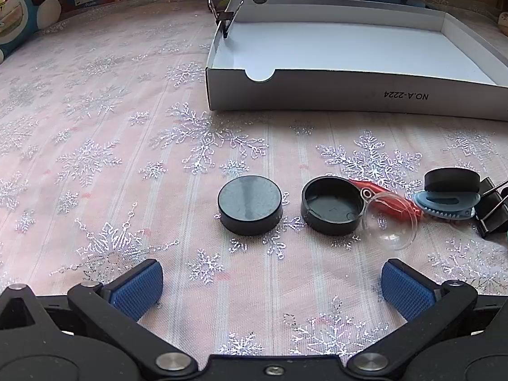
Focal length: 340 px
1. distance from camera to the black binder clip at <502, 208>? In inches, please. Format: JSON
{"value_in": 6.3}
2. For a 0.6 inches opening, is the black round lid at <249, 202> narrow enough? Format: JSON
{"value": false}
